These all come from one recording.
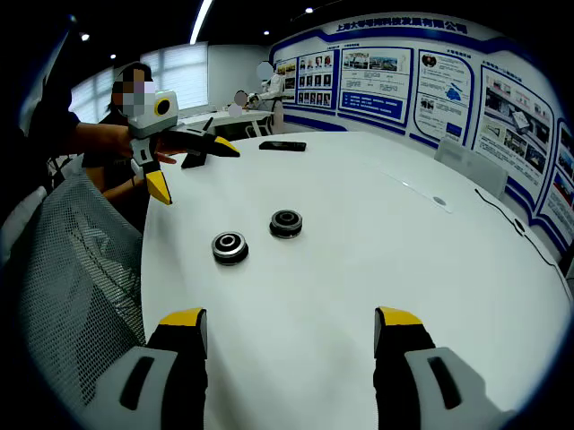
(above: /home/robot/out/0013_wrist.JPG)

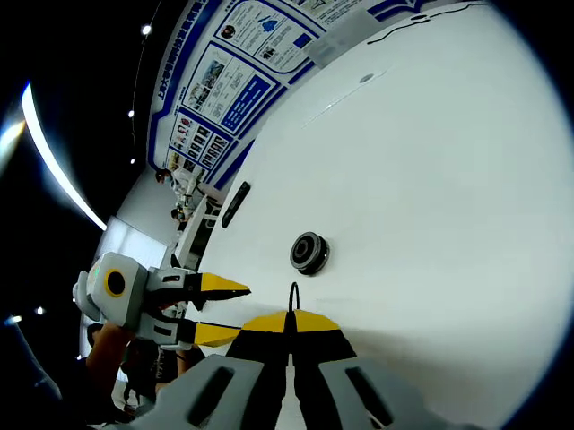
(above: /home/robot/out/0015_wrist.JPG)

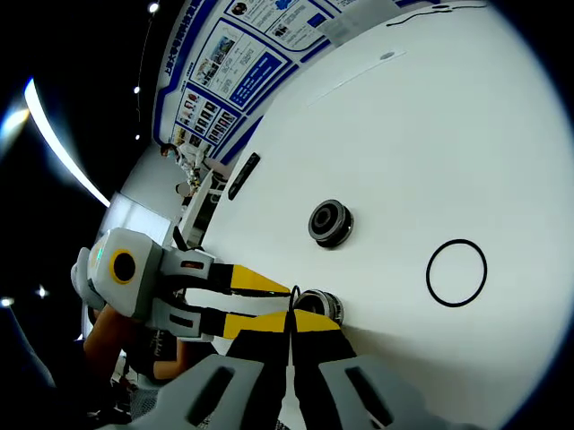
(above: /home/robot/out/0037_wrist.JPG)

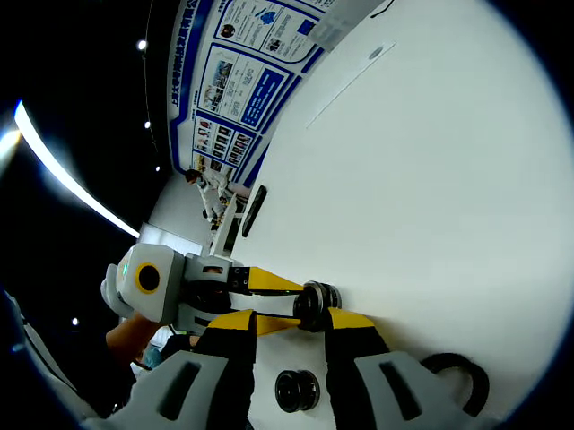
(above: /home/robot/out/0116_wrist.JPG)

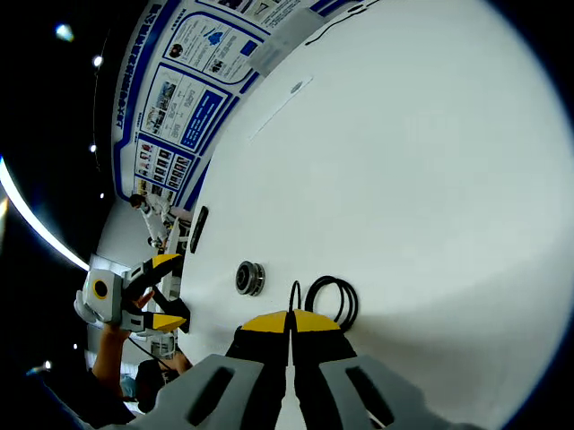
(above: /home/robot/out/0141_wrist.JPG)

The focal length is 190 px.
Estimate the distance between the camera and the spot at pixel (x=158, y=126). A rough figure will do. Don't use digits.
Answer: one thousand eight hundred sixty-seven millimetres
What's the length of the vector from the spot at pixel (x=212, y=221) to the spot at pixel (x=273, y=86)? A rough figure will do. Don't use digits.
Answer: four hundred ninety-four millimetres
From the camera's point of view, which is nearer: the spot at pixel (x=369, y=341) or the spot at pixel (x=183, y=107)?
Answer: the spot at pixel (x=369, y=341)
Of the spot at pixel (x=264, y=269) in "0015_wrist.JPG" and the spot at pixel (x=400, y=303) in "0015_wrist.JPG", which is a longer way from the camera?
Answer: the spot at pixel (x=264, y=269) in "0015_wrist.JPG"
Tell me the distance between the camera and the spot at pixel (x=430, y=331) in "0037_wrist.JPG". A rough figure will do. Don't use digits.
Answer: seventy-seven millimetres
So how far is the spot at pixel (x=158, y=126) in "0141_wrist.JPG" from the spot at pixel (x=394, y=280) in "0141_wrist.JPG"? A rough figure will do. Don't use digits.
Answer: two thousand eight hundred eighty-eight millimetres
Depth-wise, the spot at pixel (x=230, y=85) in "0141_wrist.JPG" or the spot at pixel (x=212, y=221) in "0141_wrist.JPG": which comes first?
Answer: the spot at pixel (x=212, y=221) in "0141_wrist.JPG"
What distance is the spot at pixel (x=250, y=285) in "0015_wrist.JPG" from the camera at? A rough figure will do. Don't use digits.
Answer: two hundred eighty-four millimetres
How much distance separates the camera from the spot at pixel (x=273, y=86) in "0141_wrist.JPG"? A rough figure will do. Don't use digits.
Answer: five hundred thirty-one millimetres
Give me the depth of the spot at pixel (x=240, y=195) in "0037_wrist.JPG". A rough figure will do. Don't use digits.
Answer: four hundred eighty-seven millimetres
